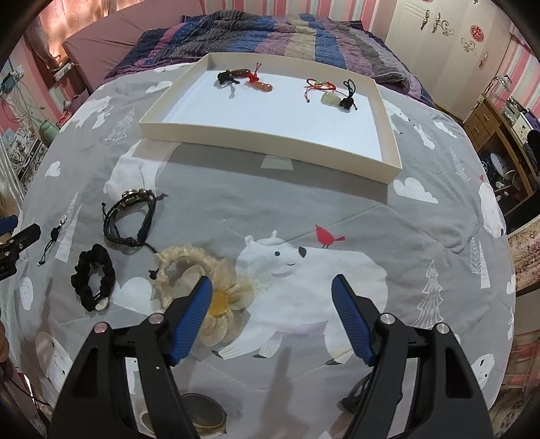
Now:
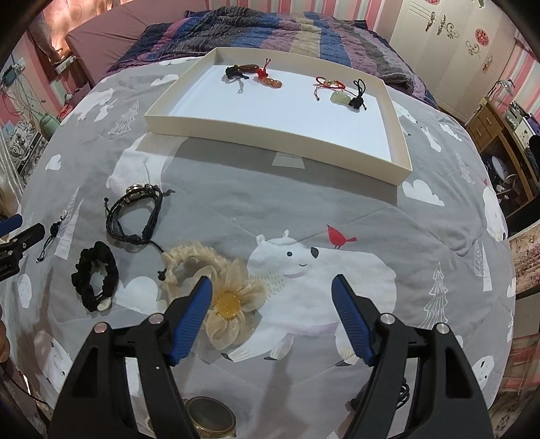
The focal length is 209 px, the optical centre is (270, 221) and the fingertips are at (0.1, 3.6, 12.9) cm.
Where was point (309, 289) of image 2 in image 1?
[298, 288]
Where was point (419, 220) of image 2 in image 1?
[410, 218]
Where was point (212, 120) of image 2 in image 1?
[202, 126]
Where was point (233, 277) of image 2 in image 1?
[220, 276]
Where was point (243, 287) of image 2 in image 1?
[231, 286]
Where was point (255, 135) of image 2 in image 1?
[246, 139]
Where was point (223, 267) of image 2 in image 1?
[213, 267]
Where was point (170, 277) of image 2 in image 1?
[161, 277]
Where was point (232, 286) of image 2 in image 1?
[220, 285]
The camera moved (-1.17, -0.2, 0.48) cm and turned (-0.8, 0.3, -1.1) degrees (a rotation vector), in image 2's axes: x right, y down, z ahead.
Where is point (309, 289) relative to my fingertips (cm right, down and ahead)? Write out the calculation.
Same point in image 1: (298, 288)
Lens distortion: too large to triangulate
Estimated depth ≈ 17.0 cm
Right of the camera ≈ 3.4 cm
Down from the camera ≈ 5.8 cm
Offset = (right, down, depth) − fingertips = (3.4, 5.8, 17.0) − (0.1, 3.6, 12.9) = (3.3, 2.2, 4.1) cm
Would the fingertips close on that exact spot? no
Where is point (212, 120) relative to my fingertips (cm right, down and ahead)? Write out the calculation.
Same point in image 1: (202, 126)
Lens distortion: too large to triangulate
Estimated depth ≈ 19.5 cm
Right of the camera ≈ -6.2 cm
Down from the camera ≈ -10.6 cm
Offset = (right, down, depth) − fingertips = (-6.2, -10.6, 19.5) − (0.1, 3.6, 12.9) = (-6.3, -14.2, 6.6) cm
Would the fingertips close on that exact spot? no
